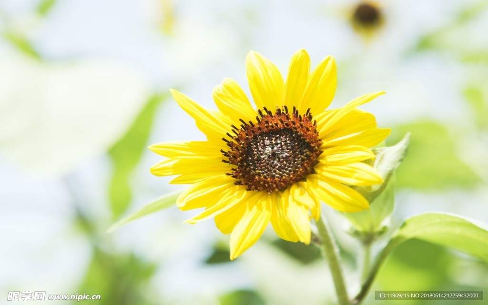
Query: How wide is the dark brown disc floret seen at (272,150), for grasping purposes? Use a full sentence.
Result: Width-wise, the dark brown disc floret seen at (272,150) comes in at 1.6 in.
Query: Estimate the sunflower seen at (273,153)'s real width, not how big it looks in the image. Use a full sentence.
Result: The real width of the sunflower seen at (273,153) is roughly 3.3 in.
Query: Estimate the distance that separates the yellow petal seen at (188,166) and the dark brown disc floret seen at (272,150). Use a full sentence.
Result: The straight-line distance between the yellow petal seen at (188,166) and the dark brown disc floret seen at (272,150) is 1.6 in.
